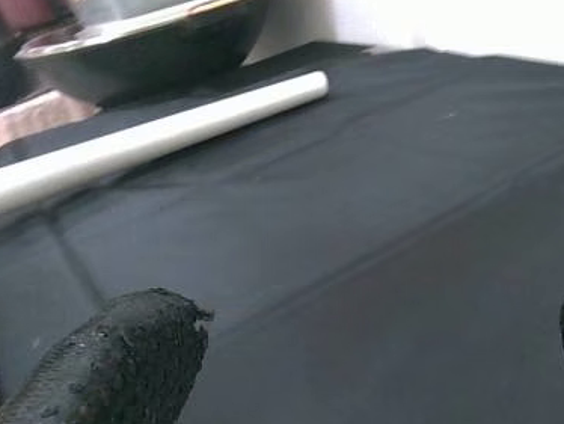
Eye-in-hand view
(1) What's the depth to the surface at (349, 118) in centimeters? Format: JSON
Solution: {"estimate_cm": 63.9}
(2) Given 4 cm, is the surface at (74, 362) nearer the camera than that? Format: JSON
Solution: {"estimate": false}
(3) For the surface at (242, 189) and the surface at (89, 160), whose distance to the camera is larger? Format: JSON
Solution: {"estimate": "surface at (89, 160)"}
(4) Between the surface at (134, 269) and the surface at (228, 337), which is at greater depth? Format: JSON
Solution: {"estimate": "surface at (134, 269)"}
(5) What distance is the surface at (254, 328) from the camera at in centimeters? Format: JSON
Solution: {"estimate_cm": 34.5}
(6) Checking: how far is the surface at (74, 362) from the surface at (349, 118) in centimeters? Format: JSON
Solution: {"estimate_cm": 58.5}
